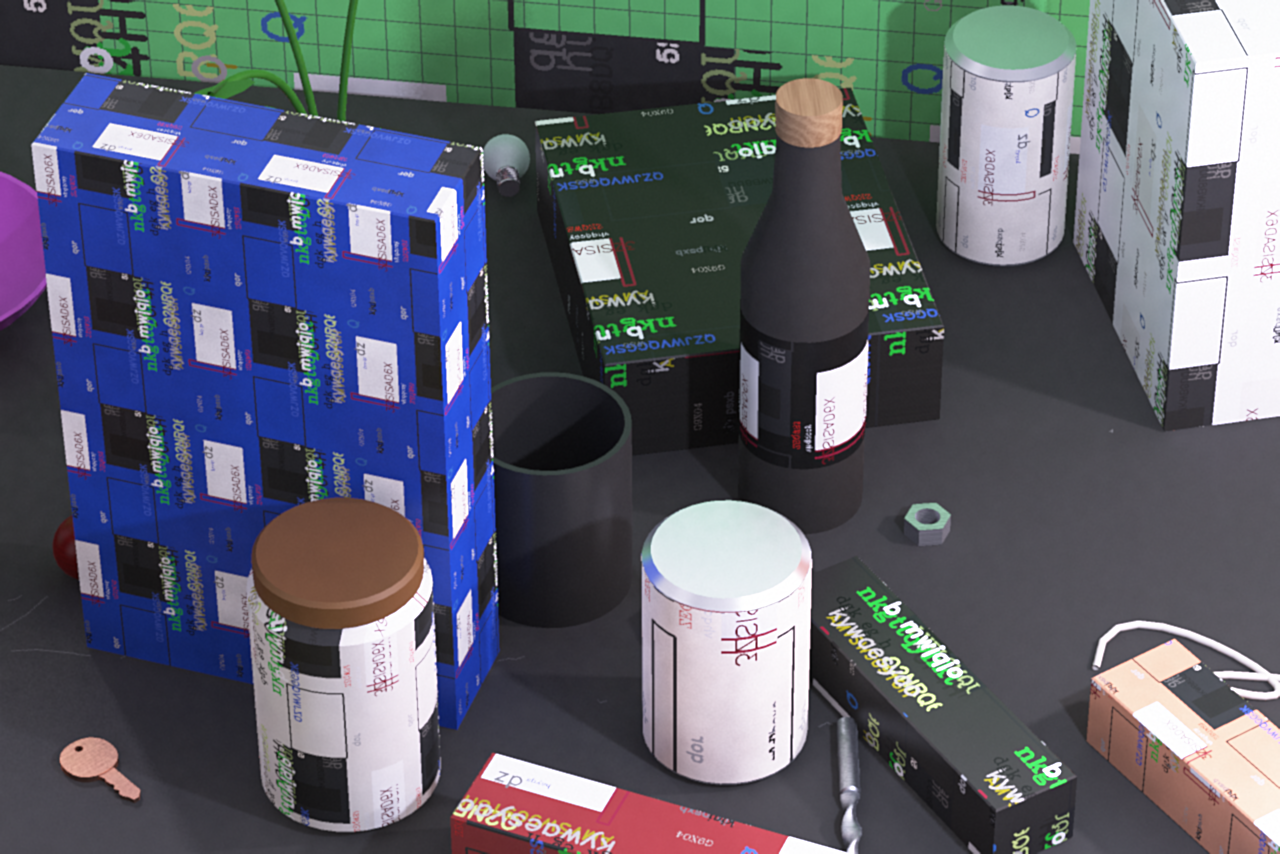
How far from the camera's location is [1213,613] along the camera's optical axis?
6.800ft

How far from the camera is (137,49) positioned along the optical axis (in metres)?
2.43

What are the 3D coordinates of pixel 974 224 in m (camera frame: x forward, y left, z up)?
(2.267, -0.170, 0.103)

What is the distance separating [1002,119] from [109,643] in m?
0.52

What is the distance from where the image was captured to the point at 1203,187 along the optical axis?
2088 mm

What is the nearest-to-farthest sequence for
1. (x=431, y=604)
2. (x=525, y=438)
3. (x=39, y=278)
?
(x=431, y=604), (x=525, y=438), (x=39, y=278)

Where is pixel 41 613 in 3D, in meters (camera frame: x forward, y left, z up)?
(2.077, 0.279, -0.087)

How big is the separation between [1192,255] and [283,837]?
1.697 feet

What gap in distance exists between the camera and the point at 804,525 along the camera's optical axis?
211.5 cm

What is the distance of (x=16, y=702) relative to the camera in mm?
2029

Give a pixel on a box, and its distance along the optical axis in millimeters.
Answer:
[678,247], 2200 millimeters

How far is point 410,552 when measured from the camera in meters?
1.90

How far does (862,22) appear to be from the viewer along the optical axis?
7.693ft

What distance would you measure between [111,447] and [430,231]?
0.22 metres

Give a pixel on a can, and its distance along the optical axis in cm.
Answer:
(1005, 135), 222.8 cm

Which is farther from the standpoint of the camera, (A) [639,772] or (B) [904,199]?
(B) [904,199]

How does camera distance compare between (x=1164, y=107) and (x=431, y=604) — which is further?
(x=1164, y=107)

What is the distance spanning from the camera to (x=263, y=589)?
189.1cm

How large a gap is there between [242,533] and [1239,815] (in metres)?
0.46
